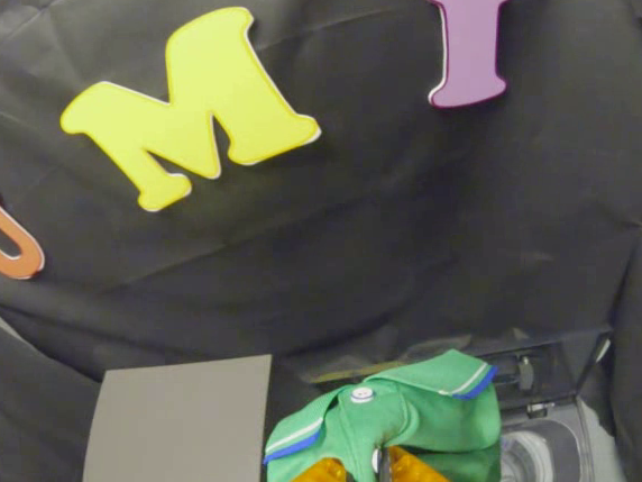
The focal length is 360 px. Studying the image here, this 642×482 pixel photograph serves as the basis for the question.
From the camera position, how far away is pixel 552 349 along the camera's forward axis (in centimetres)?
32.4

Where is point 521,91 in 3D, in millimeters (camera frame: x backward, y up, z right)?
(-493, 311, 315)

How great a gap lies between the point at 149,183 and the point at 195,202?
0.328 feet

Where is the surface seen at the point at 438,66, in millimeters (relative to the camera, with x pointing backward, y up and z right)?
(-468, 314, 159)

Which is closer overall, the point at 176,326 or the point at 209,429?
the point at 209,429

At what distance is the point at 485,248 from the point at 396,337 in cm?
46.2

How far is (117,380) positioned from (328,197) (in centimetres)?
52.7

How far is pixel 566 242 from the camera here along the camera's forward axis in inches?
26.71

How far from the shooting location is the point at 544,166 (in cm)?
59.1

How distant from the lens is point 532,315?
3.012 ft

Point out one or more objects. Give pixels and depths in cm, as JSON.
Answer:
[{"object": "green shirt", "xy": [419, 417], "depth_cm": 12.5}, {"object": "grey sheet", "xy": [177, 446], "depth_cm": 36.4}, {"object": "small grey washing machine", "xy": [551, 472], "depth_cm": 37.1}]

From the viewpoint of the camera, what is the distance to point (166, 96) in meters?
0.461

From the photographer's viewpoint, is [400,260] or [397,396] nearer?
[397,396]

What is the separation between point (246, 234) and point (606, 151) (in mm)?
711

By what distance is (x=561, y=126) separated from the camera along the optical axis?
1.673ft

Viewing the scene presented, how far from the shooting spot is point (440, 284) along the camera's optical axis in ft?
2.906

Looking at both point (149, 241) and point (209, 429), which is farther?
point (149, 241)

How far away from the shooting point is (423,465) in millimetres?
100
